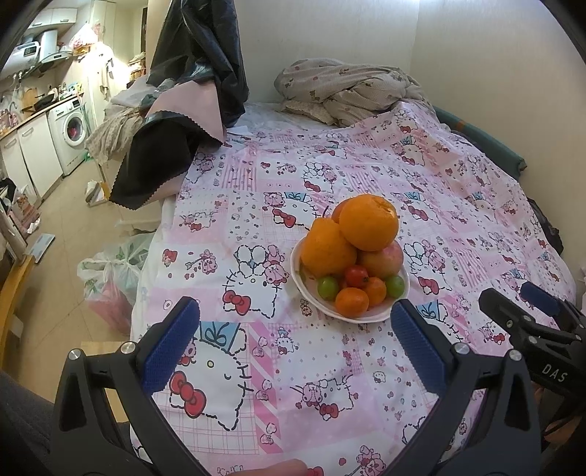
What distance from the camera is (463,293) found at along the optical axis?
1.111ft

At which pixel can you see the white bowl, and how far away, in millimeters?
[304,289], 305 millimeters

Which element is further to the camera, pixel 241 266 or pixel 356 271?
pixel 241 266

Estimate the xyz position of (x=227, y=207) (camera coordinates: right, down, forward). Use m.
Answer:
(-0.135, -0.056, 0.442)

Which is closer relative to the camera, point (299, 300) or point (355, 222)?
point (355, 222)

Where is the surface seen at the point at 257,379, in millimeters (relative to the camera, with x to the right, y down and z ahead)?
(-42, 166, 217)

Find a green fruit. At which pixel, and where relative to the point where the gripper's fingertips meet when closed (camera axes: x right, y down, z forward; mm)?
(327,288), offset (47, 41, 181)

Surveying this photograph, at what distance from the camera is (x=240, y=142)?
68.9cm

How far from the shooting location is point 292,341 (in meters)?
0.264

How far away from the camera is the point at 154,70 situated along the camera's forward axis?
0.657 meters

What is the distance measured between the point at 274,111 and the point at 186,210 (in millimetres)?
1010

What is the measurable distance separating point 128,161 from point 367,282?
0.522 meters

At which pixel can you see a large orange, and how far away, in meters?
(370, 223), 0.267 meters

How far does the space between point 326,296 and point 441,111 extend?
4.851ft

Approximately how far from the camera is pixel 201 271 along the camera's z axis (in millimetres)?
324

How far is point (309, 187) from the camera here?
550 mm

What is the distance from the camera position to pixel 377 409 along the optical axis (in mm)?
195

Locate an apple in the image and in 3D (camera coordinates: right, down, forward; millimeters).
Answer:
(382, 261), at (130, 39, 312)

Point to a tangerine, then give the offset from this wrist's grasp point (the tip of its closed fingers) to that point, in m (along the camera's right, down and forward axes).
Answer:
(352, 302), offset (0.075, 0.052, 0.145)

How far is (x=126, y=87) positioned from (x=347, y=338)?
1.192 meters

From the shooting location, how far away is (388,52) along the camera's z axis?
4.027 ft

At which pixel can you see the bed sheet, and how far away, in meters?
(366, 175), 0.613 meters

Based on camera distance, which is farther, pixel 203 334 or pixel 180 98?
pixel 180 98
